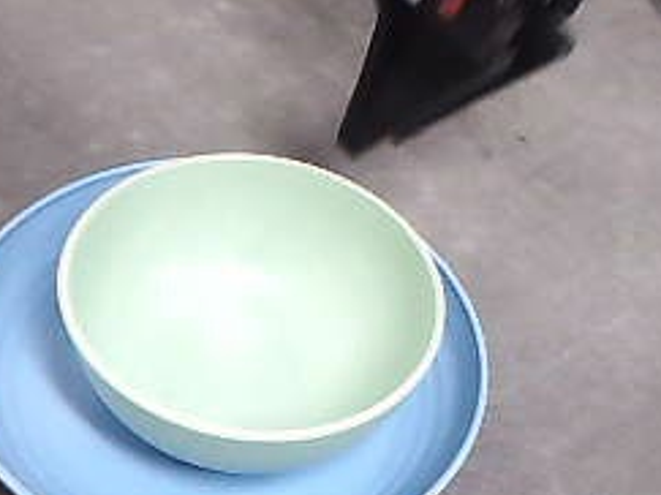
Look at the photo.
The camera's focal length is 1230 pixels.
Q: Which of the image's two halves, left or right, should you print if you want the part of the blue plate seen at (34,417) out of the print?
A: right
Q: Which side of the image centre is crowded by the blue plate seen at (34,417), left or right?
A: left
